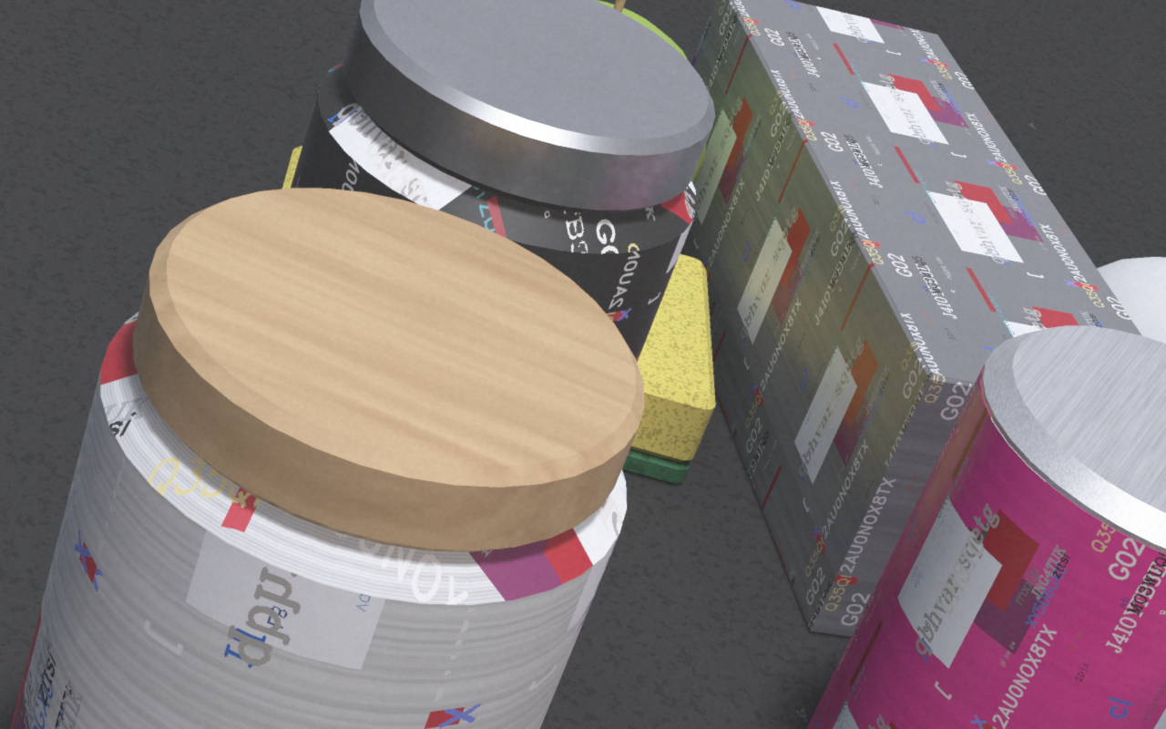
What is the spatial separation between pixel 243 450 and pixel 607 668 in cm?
19.5

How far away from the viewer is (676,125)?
15.69 inches

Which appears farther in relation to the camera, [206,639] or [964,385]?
[964,385]

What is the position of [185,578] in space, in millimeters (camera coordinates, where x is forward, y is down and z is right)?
(315, 29, -55)

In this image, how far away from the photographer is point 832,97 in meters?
0.60

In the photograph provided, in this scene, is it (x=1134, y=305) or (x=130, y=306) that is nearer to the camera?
(x=130, y=306)

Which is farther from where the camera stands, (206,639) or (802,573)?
(802,573)

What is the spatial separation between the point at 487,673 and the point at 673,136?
11.2cm

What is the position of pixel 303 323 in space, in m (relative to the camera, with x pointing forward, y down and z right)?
(0.323, -0.006, -0.039)

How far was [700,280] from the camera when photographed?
1.947 feet

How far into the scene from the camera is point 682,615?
51.2 cm

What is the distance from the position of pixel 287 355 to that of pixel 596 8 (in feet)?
0.46

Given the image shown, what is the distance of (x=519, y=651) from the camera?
32.8cm

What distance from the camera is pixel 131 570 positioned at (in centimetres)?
32.1

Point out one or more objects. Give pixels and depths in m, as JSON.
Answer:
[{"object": "jar", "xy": [336, 480], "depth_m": 0.304}]

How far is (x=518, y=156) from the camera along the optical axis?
383 mm

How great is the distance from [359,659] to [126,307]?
0.813ft

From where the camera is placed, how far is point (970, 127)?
24.08 inches
